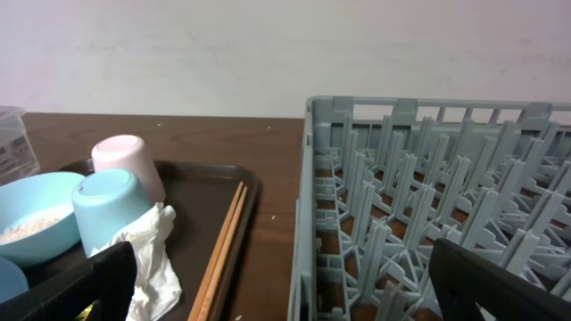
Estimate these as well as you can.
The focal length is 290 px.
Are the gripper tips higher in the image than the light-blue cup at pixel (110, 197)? No.
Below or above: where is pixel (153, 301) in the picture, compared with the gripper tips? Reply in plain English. Pixel (153, 301) appears below the gripper tips in the picture.
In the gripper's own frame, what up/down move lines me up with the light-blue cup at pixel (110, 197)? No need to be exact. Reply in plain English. In gripper coordinates, the vertical correction needed to align with the light-blue cup at pixel (110, 197) is 6 centimetres down.
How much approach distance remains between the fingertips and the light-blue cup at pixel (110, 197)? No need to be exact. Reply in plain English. Depth-wise, along the approach, the light-blue cup at pixel (110, 197) lies in front of the fingers by 14 centimetres.
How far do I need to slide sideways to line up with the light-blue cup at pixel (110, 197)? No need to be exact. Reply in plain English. With respect to the gripper tips, the lateral displacement of the light-blue cup at pixel (110, 197) is 15 centimetres to the left.
